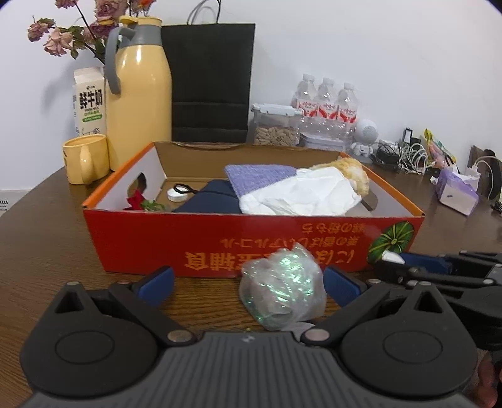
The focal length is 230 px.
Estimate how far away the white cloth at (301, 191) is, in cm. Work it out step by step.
True span ≈ 10.6 cm
Opposite edges: (252, 191), (354, 191)
Span in the image = 354 − 252 = 102 px
Distance = focal length × true span ÷ span in the image = 230 × 10.6 ÷ 102 = 23.9 cm
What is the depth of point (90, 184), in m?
0.341
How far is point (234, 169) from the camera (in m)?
0.278
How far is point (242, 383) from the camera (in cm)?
4.2
